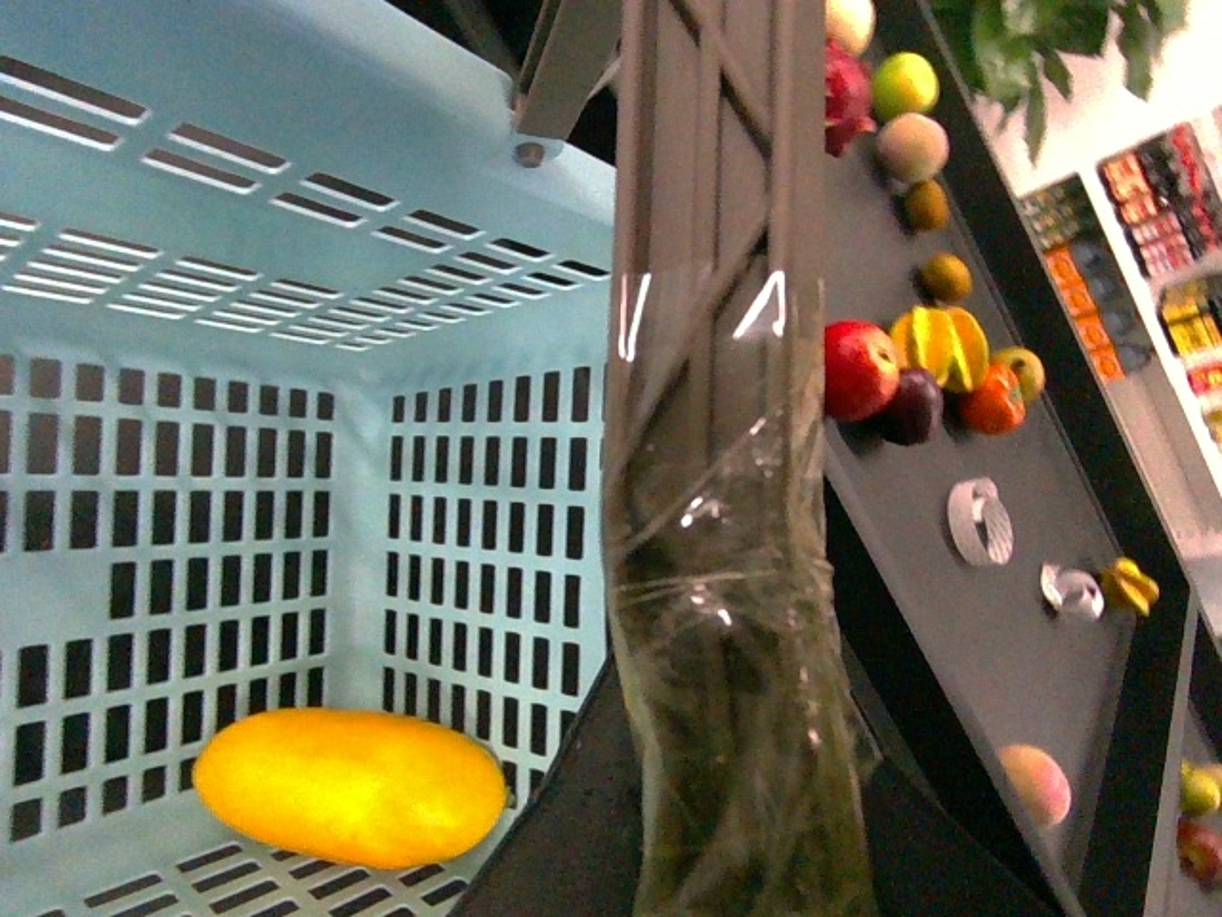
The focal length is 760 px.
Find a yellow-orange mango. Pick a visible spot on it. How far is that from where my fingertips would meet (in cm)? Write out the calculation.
Where the fingertips would meet: pixel (688, 607), depth ≈ 10.2 cm
Yellow-orange mango: pixel (350, 784), depth ≈ 27.6 cm
Ahead = object depth - fingertip depth = 27.6 - 10.2 = 17.4 cm
Right of the fingertips ≈ -10.5 cm
Down from the fingertips ≈ 9.7 cm
Distance = sqrt(ahead^2 + right^2 + down^2) = sqrt(17.4^2 + (-10.5)^2 + 9.7^2) = 22.5 cm
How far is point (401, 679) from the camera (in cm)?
34.2
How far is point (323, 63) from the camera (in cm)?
12.4
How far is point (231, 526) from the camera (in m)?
0.310
